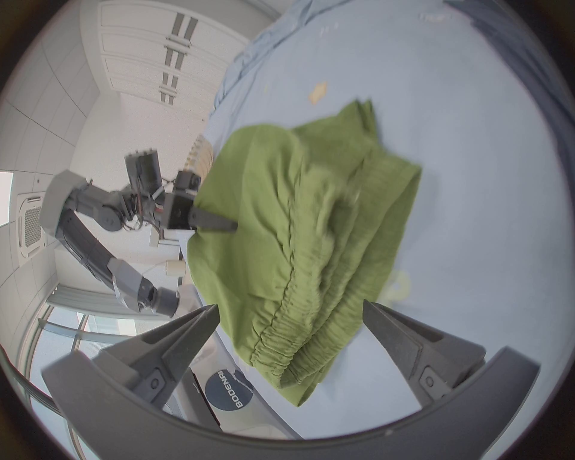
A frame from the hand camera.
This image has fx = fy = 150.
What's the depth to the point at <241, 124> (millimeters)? 342 mm.
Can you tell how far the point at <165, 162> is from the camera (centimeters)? 227.3 cm.
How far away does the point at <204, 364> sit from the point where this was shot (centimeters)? 20.1 cm.
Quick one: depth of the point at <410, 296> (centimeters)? 7.7 cm.
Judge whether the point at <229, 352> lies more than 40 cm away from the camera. No.
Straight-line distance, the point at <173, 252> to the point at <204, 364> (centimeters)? 366.5 cm.
